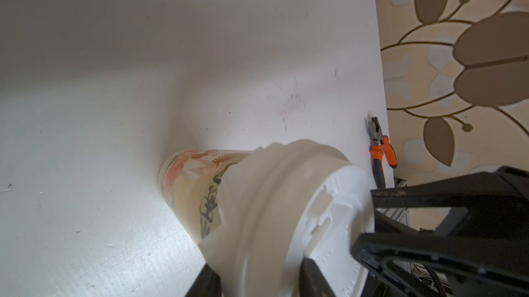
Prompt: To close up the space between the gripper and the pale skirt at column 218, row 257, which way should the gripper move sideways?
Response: left

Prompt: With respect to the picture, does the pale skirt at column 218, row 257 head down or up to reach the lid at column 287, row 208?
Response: up

